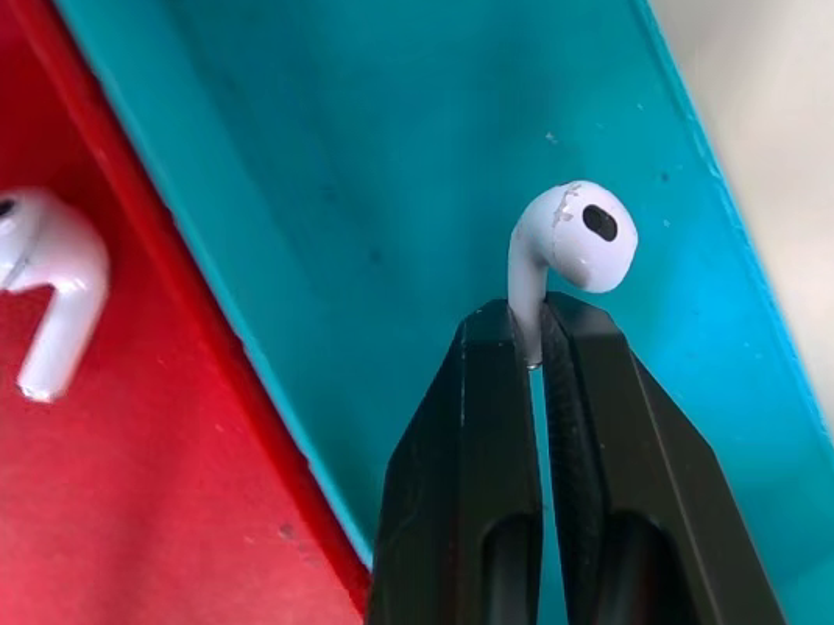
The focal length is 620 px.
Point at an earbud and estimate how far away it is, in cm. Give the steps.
Position in the image: (577, 229)
Opposite edges: (511, 308), (617, 200)
Size in pixels = √((617 − 511)² + (308 − 200)²) = 151 px
Actual size ≈ 2.3 cm
Distance from the camera = focal length × actual size ÷ size in pixels = 620 × 2.3 ÷ 151 = 9.4 cm
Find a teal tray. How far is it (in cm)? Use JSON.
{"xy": [348, 77], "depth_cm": 13.3}
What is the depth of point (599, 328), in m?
0.079
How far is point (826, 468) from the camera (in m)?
0.159
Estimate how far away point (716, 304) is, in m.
0.151
